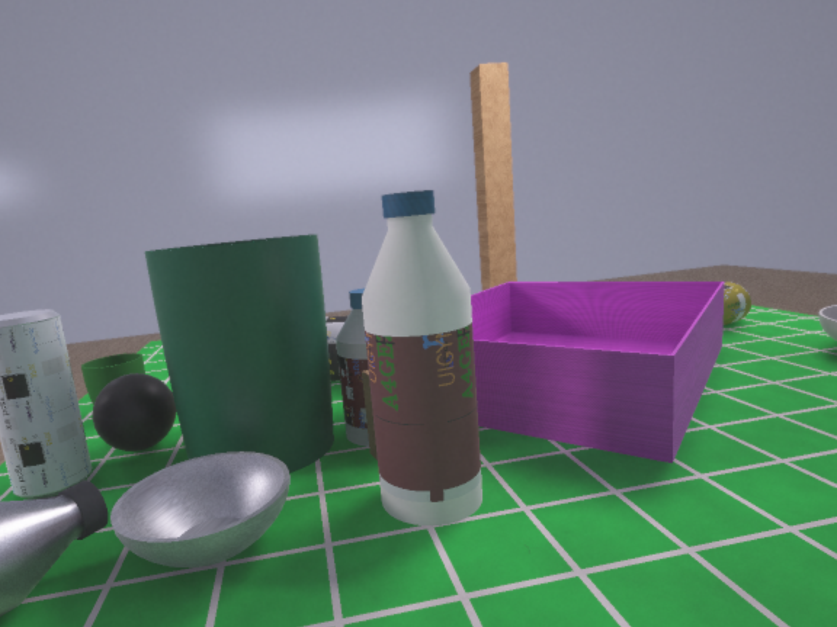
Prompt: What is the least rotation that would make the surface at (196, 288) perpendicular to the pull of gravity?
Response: 89°.

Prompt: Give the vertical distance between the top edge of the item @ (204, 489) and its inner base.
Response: 3.2 cm.

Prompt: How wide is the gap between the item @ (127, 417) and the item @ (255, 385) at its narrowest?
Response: 2.0 cm.

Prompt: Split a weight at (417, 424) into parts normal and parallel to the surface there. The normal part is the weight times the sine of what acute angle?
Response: 0°.

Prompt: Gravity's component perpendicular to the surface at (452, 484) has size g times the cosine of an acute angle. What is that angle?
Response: 90°.

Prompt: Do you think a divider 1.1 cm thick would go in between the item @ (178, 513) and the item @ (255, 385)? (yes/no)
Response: Yes.

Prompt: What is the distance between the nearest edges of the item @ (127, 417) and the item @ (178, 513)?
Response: 10.5 cm.

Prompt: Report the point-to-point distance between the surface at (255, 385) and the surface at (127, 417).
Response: 13.5 cm.

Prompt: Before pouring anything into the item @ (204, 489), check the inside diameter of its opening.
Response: 9.2 cm.

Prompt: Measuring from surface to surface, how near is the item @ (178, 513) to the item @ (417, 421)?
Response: 5.5 cm.

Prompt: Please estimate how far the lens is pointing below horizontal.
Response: 11°.

